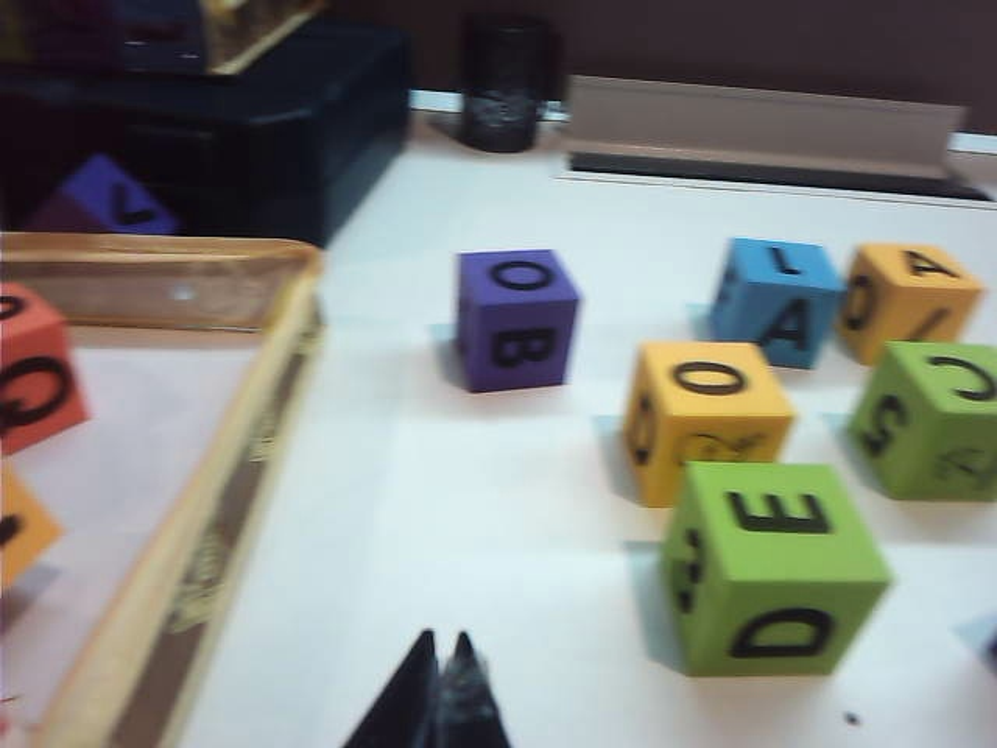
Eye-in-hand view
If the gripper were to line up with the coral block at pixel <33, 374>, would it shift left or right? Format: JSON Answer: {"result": "left"}
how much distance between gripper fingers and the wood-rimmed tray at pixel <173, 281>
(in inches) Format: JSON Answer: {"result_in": 12.4}
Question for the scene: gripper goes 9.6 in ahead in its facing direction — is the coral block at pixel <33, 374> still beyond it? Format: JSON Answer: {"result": false}
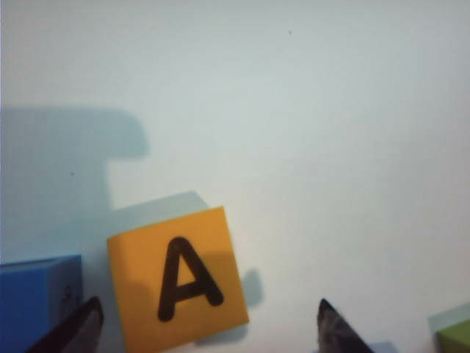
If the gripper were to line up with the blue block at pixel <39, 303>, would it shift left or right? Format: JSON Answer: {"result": "left"}
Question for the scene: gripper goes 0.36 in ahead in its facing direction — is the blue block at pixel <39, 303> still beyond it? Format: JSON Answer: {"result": true}
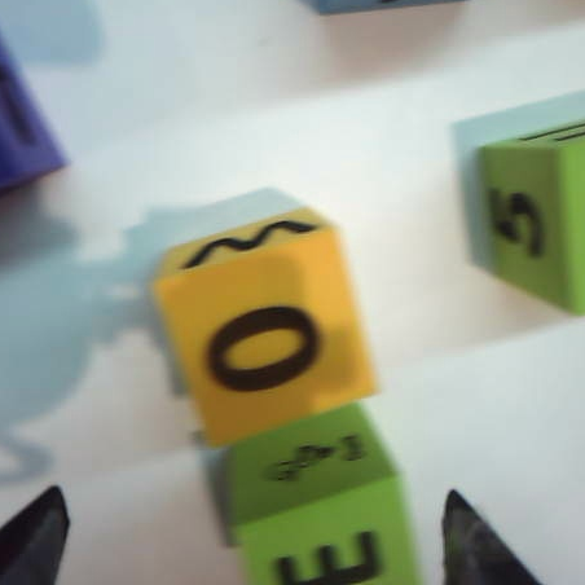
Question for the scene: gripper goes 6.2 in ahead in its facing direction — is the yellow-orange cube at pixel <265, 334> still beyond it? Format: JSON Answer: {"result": false}
